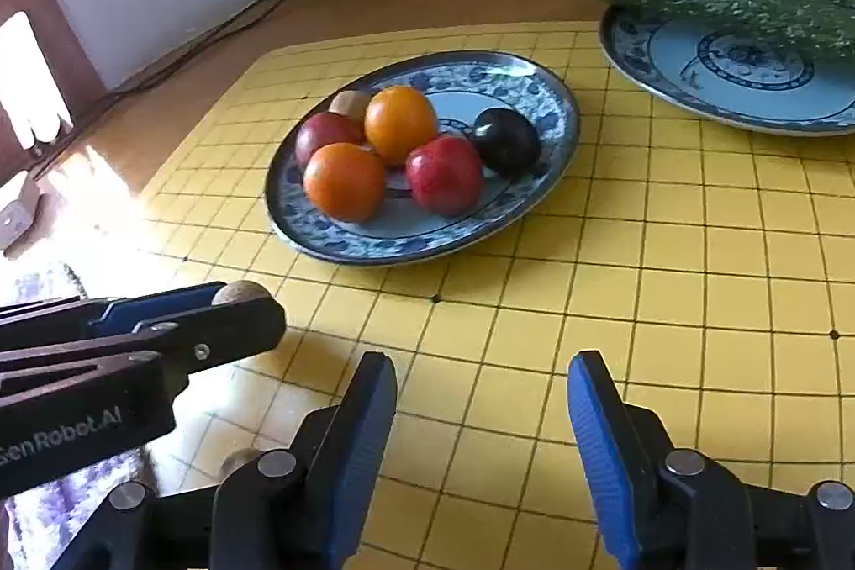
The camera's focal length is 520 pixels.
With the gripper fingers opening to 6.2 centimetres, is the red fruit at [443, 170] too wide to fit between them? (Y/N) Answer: N
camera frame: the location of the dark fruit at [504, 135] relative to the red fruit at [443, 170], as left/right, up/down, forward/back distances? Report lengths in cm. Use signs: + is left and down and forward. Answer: -2.3, -1.5, 1.1
